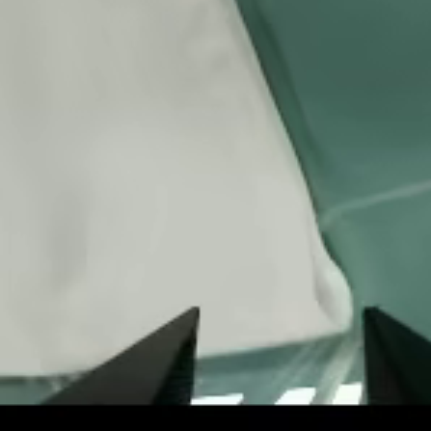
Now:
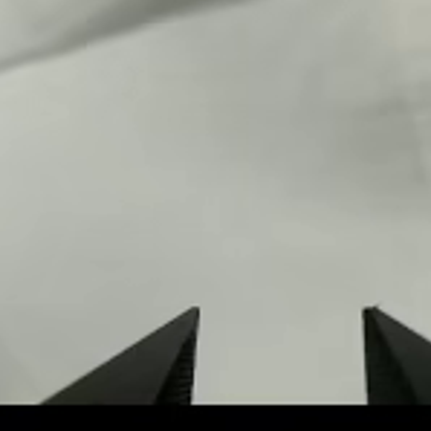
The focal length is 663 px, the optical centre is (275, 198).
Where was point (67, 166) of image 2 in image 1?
out of view
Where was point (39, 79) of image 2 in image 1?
out of view
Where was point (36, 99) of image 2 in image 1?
out of view
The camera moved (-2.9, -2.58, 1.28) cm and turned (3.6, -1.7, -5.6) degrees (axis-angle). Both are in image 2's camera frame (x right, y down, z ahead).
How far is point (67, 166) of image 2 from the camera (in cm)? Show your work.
Match in image 1: out of view, so can't triangulate
Depth by eye ≈ 30.1 cm
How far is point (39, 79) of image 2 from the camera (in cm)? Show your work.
Match in image 1: out of view, so can't triangulate
Depth by eye ≈ 29.8 cm
